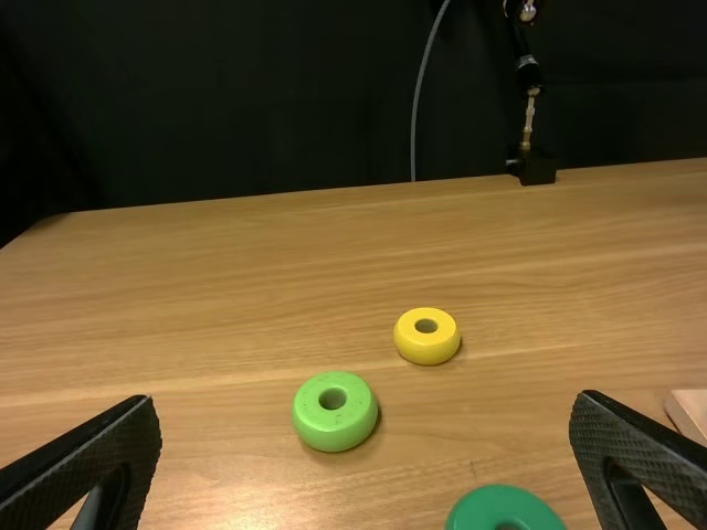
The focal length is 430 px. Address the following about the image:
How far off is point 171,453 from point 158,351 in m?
0.102

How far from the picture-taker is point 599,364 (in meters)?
0.298

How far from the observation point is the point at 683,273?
384mm

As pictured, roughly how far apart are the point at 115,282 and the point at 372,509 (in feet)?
1.131

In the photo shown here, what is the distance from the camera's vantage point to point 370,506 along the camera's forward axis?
0.225 meters

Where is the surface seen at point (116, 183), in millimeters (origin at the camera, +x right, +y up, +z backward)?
(-387, 127, -690)

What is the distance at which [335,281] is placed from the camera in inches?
16.10

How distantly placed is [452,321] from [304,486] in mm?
151

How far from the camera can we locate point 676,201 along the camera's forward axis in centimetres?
51.0

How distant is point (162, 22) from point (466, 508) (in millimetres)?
659

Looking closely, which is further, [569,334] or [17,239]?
[17,239]

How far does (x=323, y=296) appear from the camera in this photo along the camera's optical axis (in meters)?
0.389

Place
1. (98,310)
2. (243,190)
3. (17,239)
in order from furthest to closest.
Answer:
(243,190)
(17,239)
(98,310)

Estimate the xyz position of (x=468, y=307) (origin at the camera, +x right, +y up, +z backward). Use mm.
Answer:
(94, -38, -363)

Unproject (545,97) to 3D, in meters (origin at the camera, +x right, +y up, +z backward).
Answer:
(0.297, 0.262, -0.678)

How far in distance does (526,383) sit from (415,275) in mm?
151

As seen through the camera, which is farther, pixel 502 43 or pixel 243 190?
pixel 243 190

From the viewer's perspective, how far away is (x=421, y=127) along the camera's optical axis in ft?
2.210

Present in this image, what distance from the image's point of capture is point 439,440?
25.6cm

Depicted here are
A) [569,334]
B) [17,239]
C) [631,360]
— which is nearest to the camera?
[631,360]

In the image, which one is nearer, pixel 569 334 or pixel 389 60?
pixel 569 334

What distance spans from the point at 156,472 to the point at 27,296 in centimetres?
28.4

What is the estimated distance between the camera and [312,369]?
31.3 centimetres
